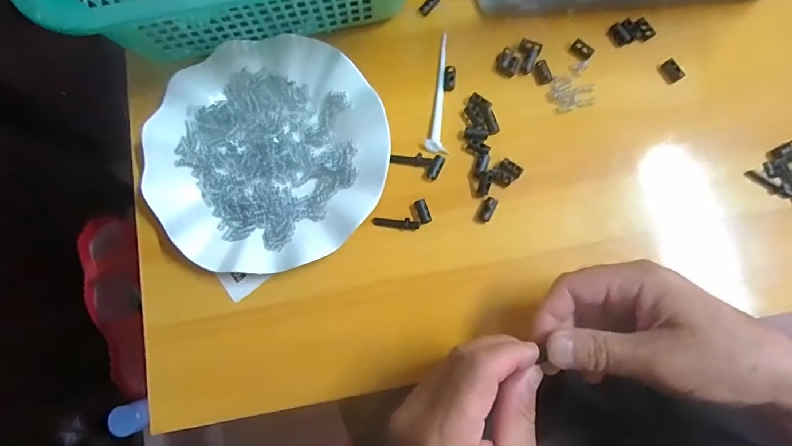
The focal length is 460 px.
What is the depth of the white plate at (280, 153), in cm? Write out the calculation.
Edges: (141, 147), (391, 147)
Actual size ≈ 19.4 cm
Size in the image = 391 - 141 = 250 px
Depth = focal length × actual size / size in the image = 460 × 19.4 / 250 = 35.7 cm
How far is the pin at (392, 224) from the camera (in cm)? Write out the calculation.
Edges: (371, 222), (419, 224)
Actual size ≈ 3.7 cm
Size in the image = √((419 - 371)² + (224 - 222)²) = 48 px
Depth = focal length × actual size / size in the image = 460 × 3.7 / 48 = 35.5 cm
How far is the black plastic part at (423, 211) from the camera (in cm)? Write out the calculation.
Edges: (418, 199), (427, 223)
Actual size ≈ 2.0 cm
Size in the image = √((427 - 418)² + (223 - 199)²) = 26 px
Depth = focal length × actual size / size in the image = 460 × 2.0 / 26 = 35.4 cm
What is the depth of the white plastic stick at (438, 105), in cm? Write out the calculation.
Edges: (443, 32), (442, 154)
Actual size ≈ 9.9 cm
Size in the image = √((443 - 442)² + (154 - 32)²) = 122 px
Depth = focal length × actual size / size in the image = 460 × 9.9 / 122 = 37.3 cm
